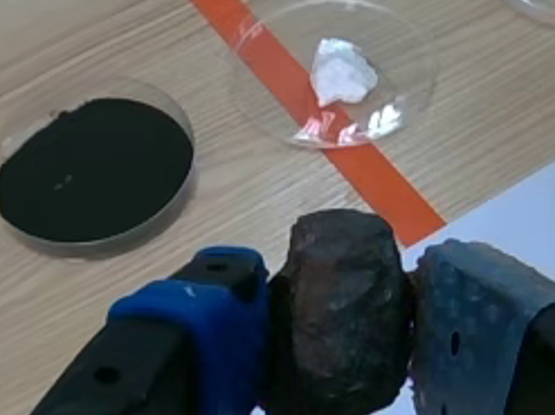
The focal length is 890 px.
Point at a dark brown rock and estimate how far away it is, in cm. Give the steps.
Pixel: (335, 339)
Endpoints: (270, 321), (411, 332)
Apparent span = sqrt((411 - 270)^2 + (332 - 321)^2) = 141 px
True span ≈ 2.3 cm
Distance from the camera = focal length * true span / apparent span = 890 * 2.3 / 141 = 14.5 cm
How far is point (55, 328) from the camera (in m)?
0.336
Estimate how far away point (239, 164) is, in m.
0.371
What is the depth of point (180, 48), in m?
0.409
